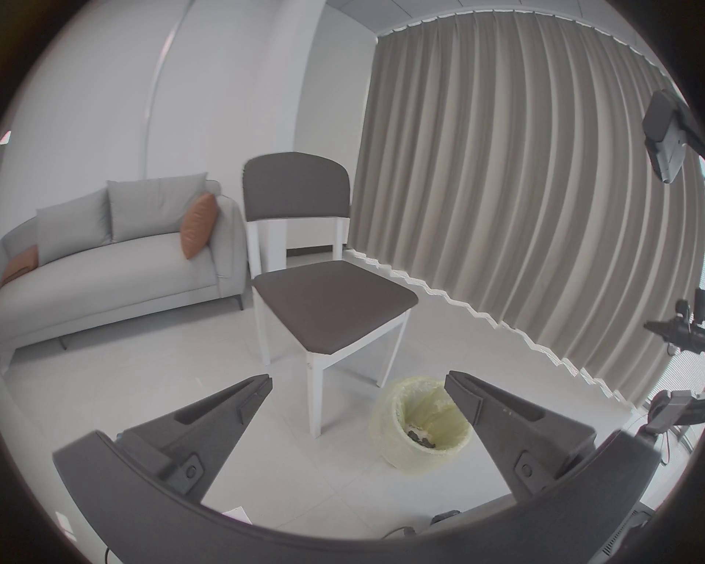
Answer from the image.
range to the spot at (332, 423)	56.7 cm
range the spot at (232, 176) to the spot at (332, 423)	159.8 cm
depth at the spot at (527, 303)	110.2 cm
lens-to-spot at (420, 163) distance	153.2 cm
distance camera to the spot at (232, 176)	112.9 cm
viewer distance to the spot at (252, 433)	47.6 cm
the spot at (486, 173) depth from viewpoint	111.9 cm
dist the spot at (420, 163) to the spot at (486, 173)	62.8 cm
